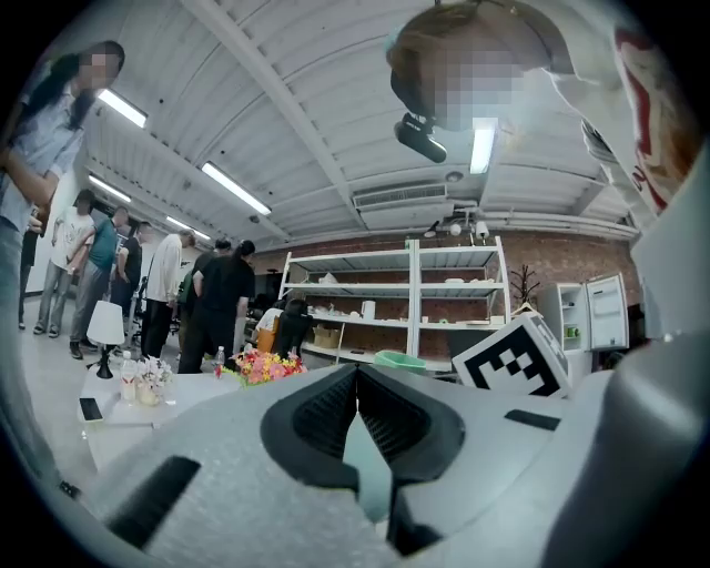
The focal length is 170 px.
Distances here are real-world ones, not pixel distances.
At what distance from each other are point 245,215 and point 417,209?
12.318 feet

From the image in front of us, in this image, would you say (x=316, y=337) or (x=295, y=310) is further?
(x=316, y=337)

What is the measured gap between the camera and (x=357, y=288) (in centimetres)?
235.5

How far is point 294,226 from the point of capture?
12.656 ft

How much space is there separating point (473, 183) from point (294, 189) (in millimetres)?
2948

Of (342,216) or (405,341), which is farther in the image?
(342,216)

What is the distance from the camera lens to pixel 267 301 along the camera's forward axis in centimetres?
333.5

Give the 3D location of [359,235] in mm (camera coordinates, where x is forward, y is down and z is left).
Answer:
(3268, -949, -65)

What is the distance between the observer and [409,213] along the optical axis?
2489 millimetres

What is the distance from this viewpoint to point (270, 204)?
3.04 meters

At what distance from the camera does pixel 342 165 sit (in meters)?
2.14

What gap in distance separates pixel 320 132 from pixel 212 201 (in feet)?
10.03

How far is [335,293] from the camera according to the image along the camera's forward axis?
290.3 centimetres

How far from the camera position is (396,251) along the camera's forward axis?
2188 millimetres

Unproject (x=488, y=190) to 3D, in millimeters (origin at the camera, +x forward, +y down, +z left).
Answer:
(1890, -1364, -1932)

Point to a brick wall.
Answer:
[555,261]

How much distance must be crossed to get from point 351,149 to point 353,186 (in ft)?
2.27

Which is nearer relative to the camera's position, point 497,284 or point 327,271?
point 497,284
